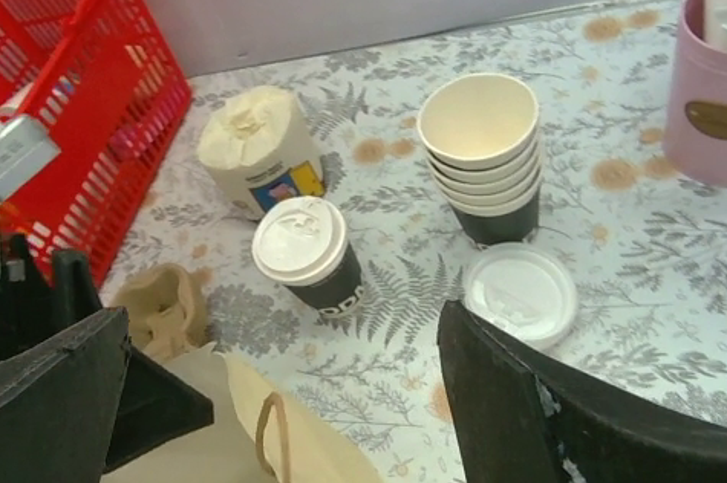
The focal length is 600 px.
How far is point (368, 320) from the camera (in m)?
0.601
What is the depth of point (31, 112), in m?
0.633
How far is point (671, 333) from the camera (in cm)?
48.3
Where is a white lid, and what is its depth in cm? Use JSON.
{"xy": [518, 288], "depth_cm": 52.2}
